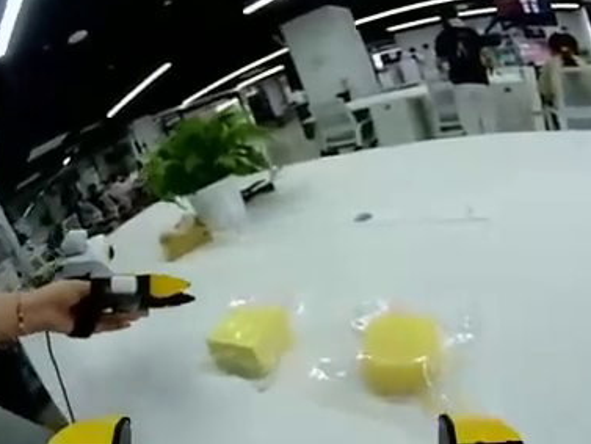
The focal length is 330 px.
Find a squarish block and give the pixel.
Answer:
(253, 339)

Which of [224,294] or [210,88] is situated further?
[210,88]

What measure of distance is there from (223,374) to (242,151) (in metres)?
0.65

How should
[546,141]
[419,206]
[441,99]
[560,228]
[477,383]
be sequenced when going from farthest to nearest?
[441,99] → [546,141] → [419,206] → [560,228] → [477,383]

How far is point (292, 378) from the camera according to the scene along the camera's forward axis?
0.33 m

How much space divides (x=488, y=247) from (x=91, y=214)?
237.04 inches

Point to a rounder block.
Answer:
(402, 352)

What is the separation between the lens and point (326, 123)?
140.28 inches

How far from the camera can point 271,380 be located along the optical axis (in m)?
0.33

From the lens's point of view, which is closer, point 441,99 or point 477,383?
point 477,383

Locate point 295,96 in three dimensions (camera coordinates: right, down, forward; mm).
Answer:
(13, -2161, 5413)

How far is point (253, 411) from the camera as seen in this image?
0.30 metres

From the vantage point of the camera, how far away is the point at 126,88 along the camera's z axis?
480.6 cm

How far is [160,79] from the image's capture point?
16.567ft

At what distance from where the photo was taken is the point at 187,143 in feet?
2.70

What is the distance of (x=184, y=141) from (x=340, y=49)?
524.4cm

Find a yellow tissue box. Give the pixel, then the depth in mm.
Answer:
(184,237), 834 mm

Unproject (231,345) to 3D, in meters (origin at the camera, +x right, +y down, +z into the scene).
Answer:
(-0.074, 0.140, 0.355)

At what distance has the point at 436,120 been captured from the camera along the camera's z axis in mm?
2911

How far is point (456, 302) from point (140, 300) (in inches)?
15.27

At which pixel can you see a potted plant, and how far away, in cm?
(206, 156), 83.4 cm
